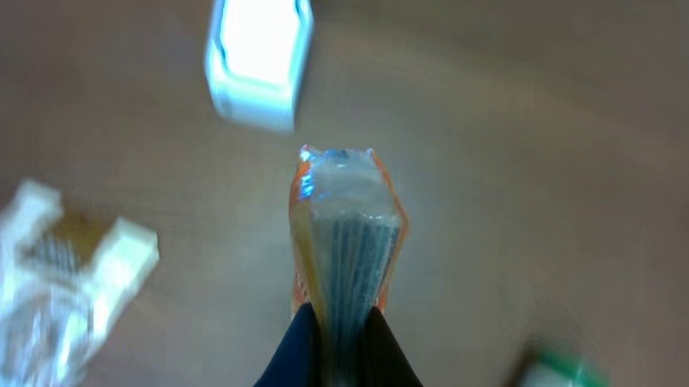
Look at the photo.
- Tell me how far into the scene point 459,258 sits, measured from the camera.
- Depth: 16.1 in.
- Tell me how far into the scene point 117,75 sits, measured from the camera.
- Depth: 16.7 in.
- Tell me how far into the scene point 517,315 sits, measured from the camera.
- Depth: 15.8 in.
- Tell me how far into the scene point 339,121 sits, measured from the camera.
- Depth: 17.0 in.
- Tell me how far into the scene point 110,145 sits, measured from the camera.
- Depth: 16.0 in.
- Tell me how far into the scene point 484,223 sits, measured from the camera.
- Depth: 16.5 in.
